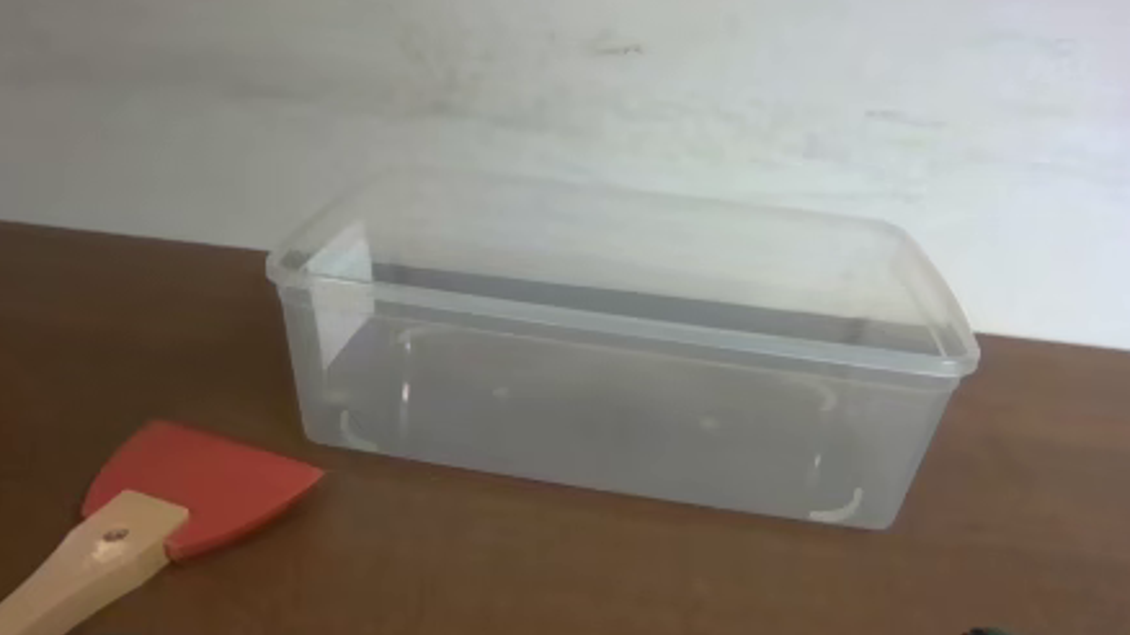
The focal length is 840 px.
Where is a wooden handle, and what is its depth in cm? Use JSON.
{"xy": [104, 561], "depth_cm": 32.6}
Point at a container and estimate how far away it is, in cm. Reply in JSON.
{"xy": [700, 352], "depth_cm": 35.0}
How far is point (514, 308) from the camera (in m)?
0.36
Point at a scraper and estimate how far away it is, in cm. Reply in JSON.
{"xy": [189, 486], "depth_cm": 37.4}
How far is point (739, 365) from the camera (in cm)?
35.1
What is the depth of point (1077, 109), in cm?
53.8
